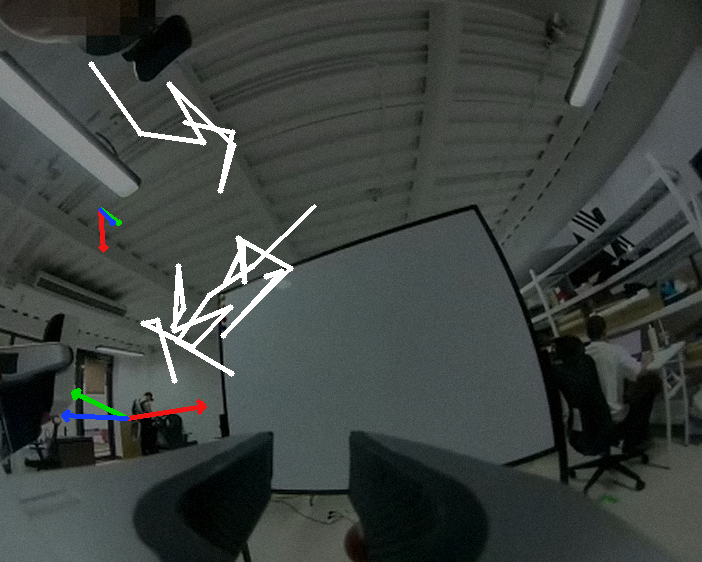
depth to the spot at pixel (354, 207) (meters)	2.58
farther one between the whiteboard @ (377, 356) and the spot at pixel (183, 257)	spot at pixel (183, 257)
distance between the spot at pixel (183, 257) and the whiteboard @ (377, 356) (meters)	2.81
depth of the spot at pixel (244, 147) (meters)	1.58
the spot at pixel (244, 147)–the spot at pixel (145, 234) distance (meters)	1.48
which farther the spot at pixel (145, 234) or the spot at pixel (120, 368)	spot at pixel (120, 368)
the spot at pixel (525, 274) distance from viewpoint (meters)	4.52
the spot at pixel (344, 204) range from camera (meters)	2.50
